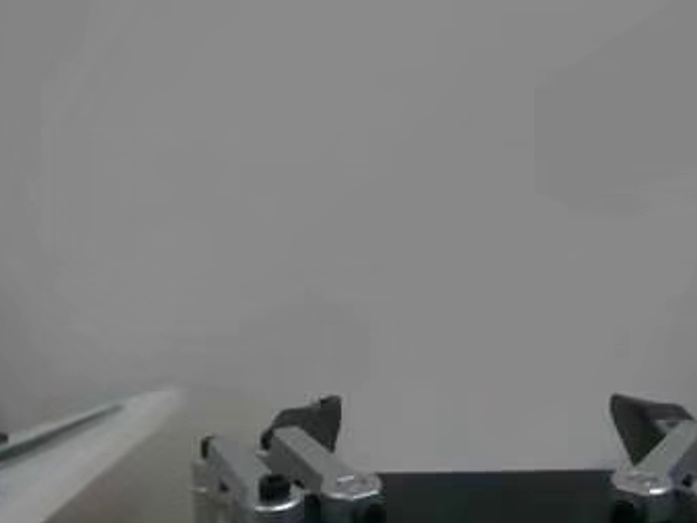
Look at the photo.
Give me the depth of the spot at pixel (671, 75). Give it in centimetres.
56.4 centimetres

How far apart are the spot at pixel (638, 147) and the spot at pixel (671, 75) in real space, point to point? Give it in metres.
0.069 metres

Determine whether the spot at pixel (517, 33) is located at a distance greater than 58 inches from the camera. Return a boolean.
False

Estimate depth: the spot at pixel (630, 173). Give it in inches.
23.0 inches

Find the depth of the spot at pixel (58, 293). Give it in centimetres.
71.8 centimetres

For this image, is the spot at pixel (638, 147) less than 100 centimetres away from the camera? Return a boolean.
True

